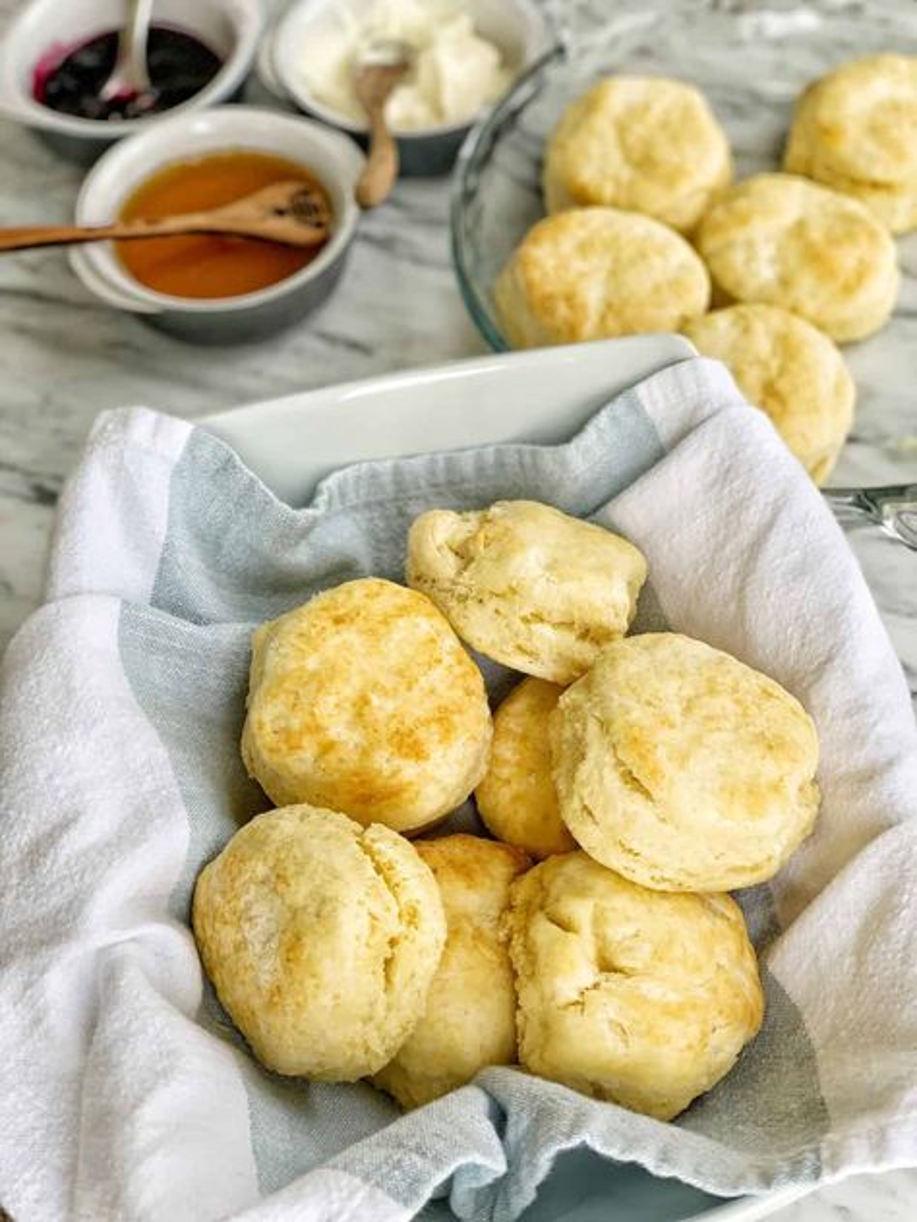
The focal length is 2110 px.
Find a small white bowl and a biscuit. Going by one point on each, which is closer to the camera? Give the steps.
Small white bowl: pixel (194, 145), depth ≈ 74.2 cm
Biscuit: pixel (683, 766), depth ≈ 49.7 cm
Comparison: 49.7 < 74.2
Answer: biscuit
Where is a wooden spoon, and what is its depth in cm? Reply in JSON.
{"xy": [374, 105], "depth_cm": 76.0}
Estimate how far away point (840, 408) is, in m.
0.654
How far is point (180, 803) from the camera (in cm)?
51.0
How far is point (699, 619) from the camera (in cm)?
55.5
